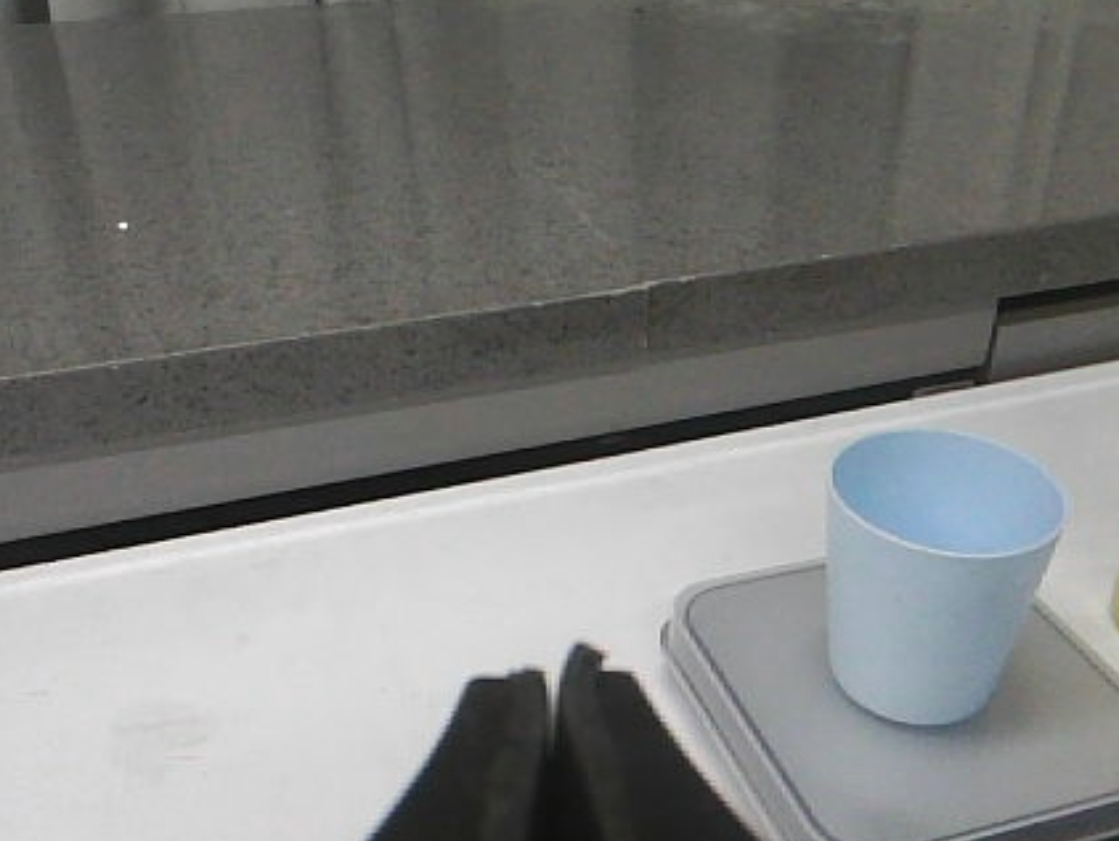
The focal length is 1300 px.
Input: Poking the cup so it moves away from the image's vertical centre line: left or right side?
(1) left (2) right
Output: 1
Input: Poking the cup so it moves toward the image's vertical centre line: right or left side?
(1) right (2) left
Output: 1
